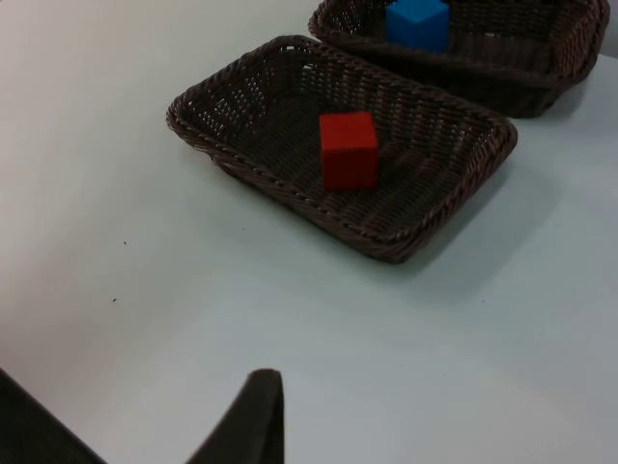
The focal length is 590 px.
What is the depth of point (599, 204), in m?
0.532
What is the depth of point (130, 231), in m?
0.551
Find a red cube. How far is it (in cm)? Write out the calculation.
Location: (349, 132)
Opposite edges: (347, 113), (351, 189)
Apparent size = √((351 − 347)² + (189 − 113)²) = 76 px
Real size ≈ 6.8 cm
Distance = focal length × real size ÷ apparent size = 590 × 6.8 ÷ 76 = 52.8 cm
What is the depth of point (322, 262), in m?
0.510
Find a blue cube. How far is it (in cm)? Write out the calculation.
Location: (417, 23)
Opposite edges: (386, 26), (448, 26)
Apparent size = 448 − 386 = 62 px
Real size ≈ 6.7 cm
Distance = focal length × real size ÷ apparent size = 590 × 6.7 ÷ 62 = 63.8 cm
